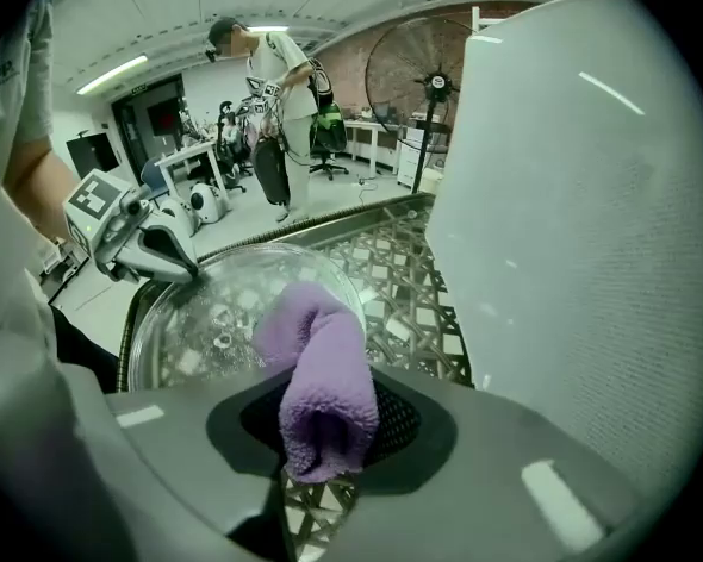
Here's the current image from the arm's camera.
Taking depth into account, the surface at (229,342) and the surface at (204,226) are 201.8 cm apart.
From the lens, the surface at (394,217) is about 33.5 cm away.
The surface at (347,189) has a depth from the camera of 205.3 cm.
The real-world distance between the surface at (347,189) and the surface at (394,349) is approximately 222.9 cm.
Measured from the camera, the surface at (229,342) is 15.7 cm away.
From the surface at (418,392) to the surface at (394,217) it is 31.8 cm.
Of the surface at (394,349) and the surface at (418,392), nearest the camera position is the surface at (418,392).
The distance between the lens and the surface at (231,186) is 203.1 cm.
